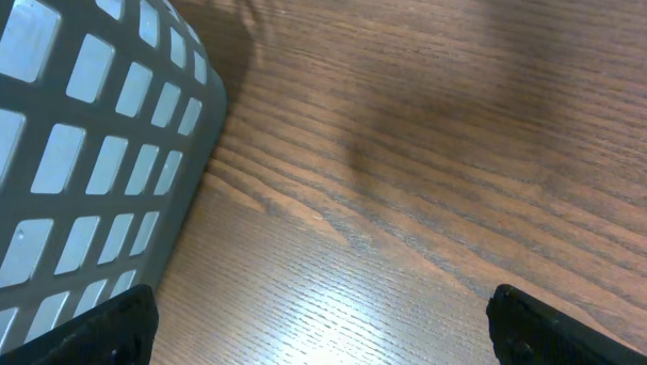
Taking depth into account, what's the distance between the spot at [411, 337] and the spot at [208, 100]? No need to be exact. 179 mm
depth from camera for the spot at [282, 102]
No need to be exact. 229 mm
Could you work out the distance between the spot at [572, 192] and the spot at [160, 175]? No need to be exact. 219 mm
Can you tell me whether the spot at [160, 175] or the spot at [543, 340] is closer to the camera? The spot at [543, 340]
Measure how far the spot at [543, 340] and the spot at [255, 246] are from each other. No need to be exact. 178 mm
